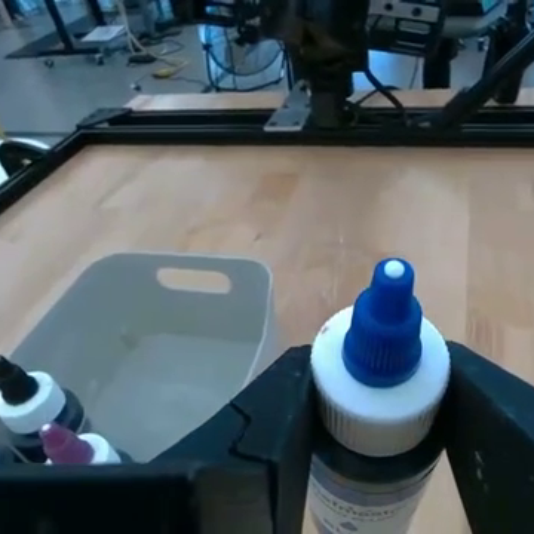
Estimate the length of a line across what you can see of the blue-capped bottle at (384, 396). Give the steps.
True size ≈ 2.2 cm
Opposite edges: (320, 395), (441, 397)
Size in the image = √((441 − 320)² + (397 − 395)²) = 121 px
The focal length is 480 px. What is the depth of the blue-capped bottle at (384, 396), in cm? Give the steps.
Depth = focal length × true size ÷ size in the image = 480 × 2.2 ÷ 121 = 8.7 cm
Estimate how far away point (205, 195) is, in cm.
55.0
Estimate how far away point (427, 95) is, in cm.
66.1
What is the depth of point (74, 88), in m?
3.53
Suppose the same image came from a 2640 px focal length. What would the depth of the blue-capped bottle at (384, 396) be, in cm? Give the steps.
Depth = focal length × true size ÷ size in the image = 2640 × 2.2 ÷ 121 = 48.0 cm
